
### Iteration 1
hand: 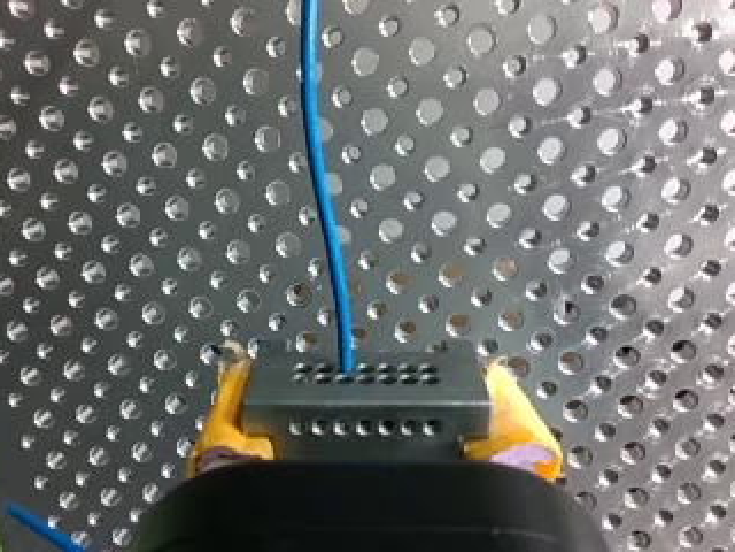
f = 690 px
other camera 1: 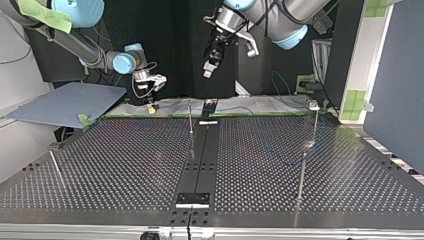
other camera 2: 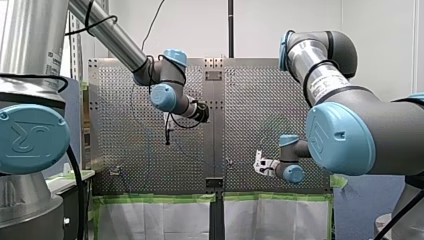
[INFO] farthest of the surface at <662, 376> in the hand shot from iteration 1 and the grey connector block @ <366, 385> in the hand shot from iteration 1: the surface at <662, 376> in the hand shot from iteration 1

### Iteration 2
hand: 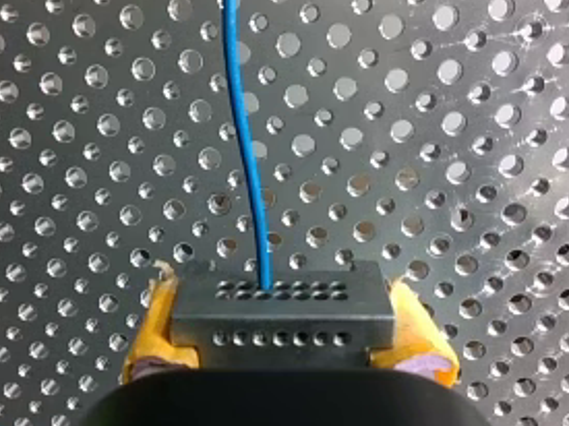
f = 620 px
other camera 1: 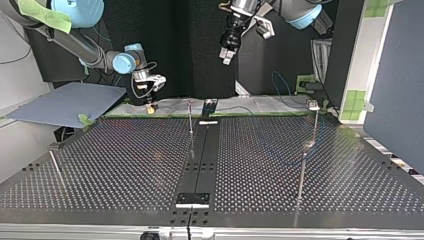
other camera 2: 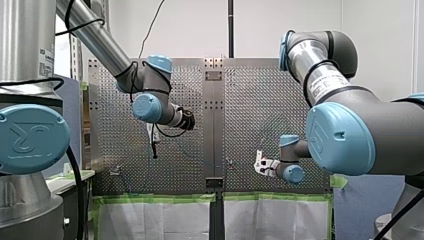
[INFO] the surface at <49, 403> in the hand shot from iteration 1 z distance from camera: 29.3 cm
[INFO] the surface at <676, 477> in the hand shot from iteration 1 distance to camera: 27.4 cm
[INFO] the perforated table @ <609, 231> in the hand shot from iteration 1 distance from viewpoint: 25.2 cm
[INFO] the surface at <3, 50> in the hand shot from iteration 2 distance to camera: 25.7 cm
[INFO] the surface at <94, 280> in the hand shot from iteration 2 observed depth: 28.3 cm
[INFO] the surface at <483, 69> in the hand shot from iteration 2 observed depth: 24.2 cm
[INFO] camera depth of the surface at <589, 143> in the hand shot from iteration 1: 24.5 cm
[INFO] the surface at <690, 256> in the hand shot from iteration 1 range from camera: 25.2 cm
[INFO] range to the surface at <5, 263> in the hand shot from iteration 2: 28.5 cm
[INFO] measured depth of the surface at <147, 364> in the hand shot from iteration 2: 10.7 cm
